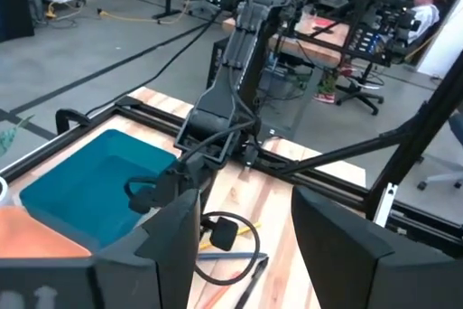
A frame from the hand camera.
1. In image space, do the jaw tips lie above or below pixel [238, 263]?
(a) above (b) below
(a) above
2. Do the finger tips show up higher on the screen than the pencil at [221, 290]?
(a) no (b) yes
(b) yes
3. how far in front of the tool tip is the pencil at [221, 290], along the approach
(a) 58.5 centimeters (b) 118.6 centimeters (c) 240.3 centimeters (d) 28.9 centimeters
(d) 28.9 centimeters
